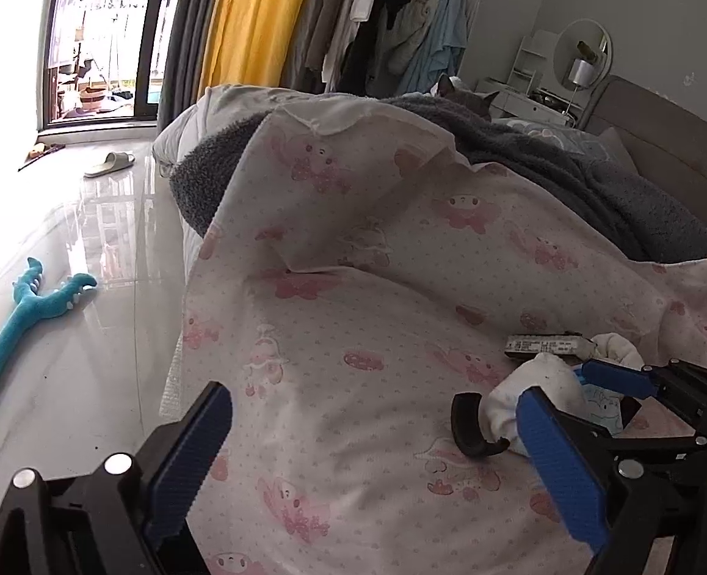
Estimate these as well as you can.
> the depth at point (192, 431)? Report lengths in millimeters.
90 millimetres
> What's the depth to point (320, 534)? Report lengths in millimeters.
187 millimetres
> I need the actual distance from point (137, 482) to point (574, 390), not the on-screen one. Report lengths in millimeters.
229 millimetres
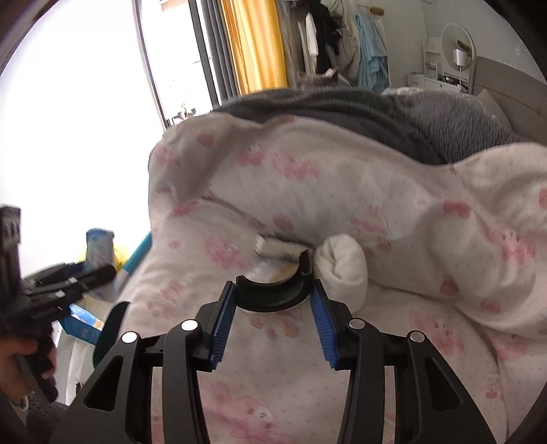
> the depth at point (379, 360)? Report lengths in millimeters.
51 millimetres
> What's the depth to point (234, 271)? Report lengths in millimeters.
244 millimetres
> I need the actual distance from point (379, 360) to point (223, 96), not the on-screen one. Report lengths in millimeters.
1974 millimetres
